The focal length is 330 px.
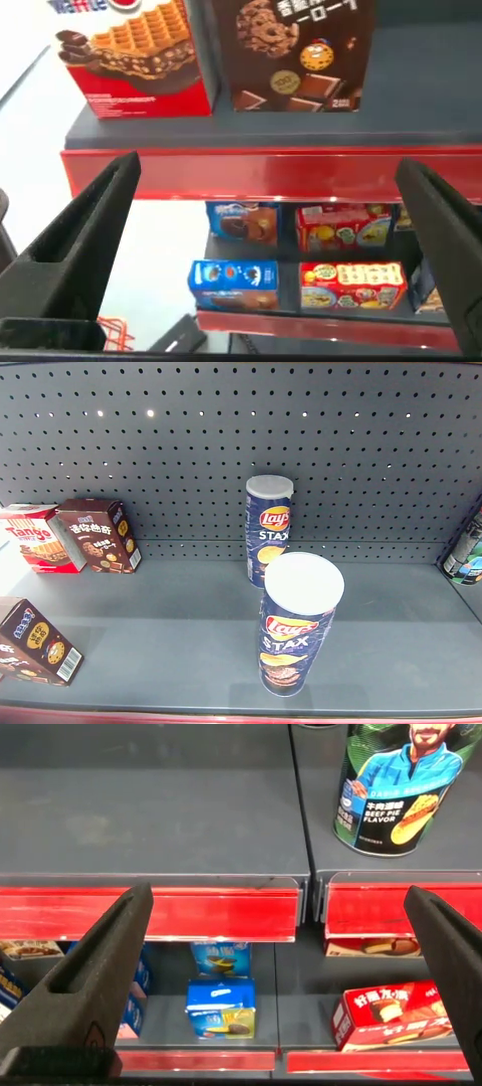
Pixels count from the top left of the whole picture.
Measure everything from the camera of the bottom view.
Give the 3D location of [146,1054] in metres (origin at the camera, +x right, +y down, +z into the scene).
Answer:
(-0.156, 0.250, 0.555)

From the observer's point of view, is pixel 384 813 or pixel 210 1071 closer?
pixel 384 813

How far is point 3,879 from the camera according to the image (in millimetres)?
236

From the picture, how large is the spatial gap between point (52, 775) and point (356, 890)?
0.956 ft

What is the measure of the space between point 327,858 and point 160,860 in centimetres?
12.1

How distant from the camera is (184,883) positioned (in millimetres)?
232

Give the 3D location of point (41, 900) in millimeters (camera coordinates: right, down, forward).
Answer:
(-139, -3, 235)

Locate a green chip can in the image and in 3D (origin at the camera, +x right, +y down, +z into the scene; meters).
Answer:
[400,785], at (0.096, -0.072, 0.192)

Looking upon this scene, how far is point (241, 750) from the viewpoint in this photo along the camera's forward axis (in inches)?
12.93

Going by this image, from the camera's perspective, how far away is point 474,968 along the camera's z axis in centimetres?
8.2

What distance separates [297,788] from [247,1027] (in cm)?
37.7

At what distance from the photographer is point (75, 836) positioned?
0.258 metres

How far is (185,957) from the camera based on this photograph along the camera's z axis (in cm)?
64.2

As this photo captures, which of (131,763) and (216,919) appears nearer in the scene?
(216,919)

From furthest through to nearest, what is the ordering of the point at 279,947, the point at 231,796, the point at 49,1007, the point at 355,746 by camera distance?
the point at 279,947 → the point at 231,796 → the point at 355,746 → the point at 49,1007

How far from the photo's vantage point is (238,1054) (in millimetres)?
548

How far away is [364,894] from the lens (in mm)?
225

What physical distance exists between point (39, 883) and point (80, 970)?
0.184 m
